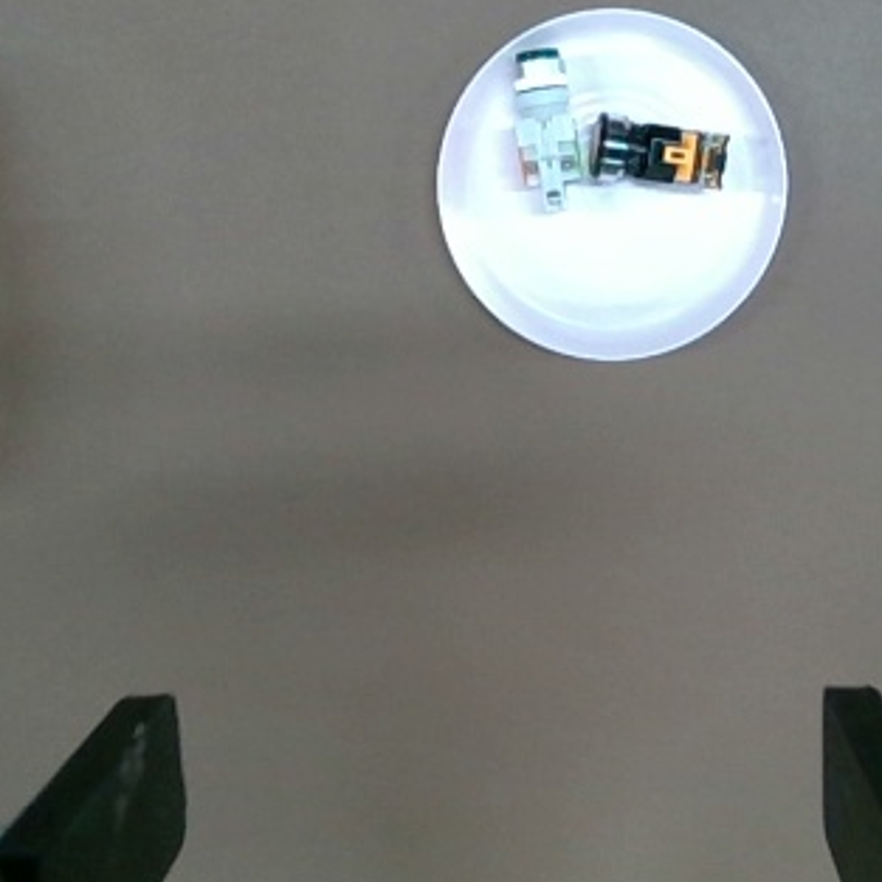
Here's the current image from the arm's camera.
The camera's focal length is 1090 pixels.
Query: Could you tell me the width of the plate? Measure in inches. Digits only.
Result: 7.3
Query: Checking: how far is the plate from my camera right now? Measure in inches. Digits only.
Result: 23.5
